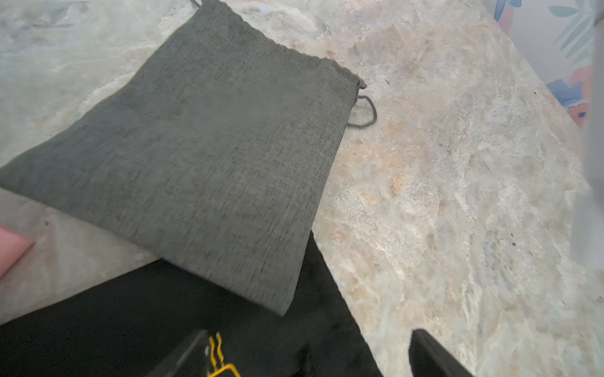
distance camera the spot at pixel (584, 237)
About 29.5 centimeters from the camera.

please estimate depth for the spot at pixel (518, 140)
Close to 33.8 centimeters.

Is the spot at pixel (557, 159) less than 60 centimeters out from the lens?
yep

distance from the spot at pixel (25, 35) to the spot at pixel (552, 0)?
Straight line: 73.6 centimeters.

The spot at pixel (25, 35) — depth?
The depth is 23.8 centimeters.

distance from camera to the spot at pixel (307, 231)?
18.9 centimeters, roughly.

